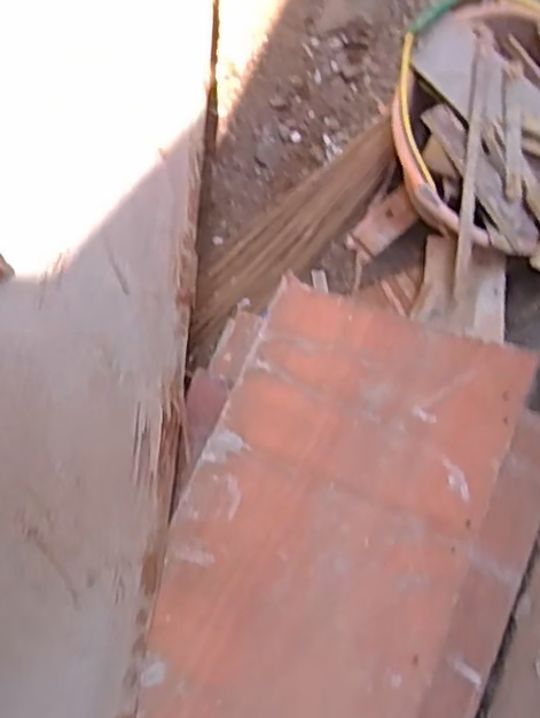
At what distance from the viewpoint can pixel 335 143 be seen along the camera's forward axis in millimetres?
1226

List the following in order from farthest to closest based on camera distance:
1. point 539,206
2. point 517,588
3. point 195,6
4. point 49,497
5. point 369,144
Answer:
point 369,144 > point 195,6 > point 539,206 > point 517,588 > point 49,497

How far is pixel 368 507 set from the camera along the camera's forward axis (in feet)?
2.494

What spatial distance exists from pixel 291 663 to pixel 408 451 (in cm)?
25.1

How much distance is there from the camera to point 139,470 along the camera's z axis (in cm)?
73.9

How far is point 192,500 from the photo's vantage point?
803 millimetres

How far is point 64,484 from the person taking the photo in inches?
25.71

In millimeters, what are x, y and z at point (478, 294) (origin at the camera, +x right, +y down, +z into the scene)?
(285, -88, 958)

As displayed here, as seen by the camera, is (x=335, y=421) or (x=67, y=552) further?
(x=335, y=421)

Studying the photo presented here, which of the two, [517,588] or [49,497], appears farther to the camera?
[517,588]

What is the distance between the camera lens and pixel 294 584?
744 mm

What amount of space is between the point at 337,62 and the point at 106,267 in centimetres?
75.0

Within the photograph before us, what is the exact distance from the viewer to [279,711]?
0.712 meters

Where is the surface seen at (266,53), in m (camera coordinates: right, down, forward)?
(-0.005, -0.547, 1.266)

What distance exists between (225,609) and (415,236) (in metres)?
0.656

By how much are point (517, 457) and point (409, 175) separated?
39.7cm

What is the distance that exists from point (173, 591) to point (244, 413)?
0.681 feet

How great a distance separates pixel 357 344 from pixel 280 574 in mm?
275

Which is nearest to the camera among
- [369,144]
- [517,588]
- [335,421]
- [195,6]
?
[517,588]

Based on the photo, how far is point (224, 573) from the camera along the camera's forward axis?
0.761 metres

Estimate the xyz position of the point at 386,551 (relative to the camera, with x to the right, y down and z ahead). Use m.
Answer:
(0.123, 0.202, 0.743)

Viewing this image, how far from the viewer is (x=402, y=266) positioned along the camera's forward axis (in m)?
1.140

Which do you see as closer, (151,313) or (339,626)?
(339,626)
